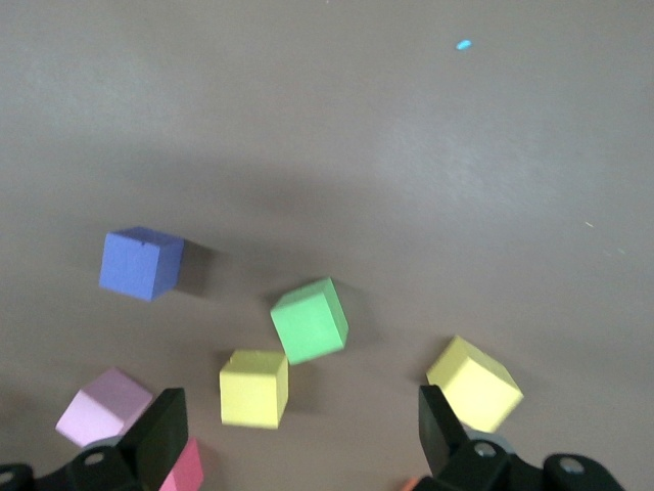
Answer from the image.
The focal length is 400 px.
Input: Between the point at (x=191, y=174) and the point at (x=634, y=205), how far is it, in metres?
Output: approximately 0.461 metres
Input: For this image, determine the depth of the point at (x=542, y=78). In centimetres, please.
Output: approximately 38.0 centimetres
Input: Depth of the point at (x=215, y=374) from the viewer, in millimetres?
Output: approximately 480 millimetres
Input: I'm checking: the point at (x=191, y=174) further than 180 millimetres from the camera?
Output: yes
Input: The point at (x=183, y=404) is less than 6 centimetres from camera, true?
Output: no
